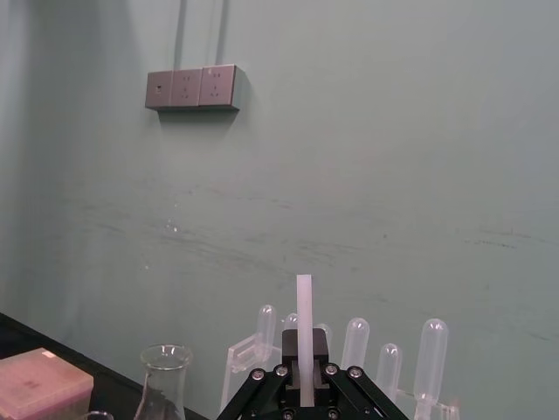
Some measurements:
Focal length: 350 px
A string stretched from point (80, 244) to point (142, 15) would measure 673 millimeters.
The distance between the lens and point (83, 80) is 1033 millimeters.
The scene depth at point (87, 341) is 994 millimeters.
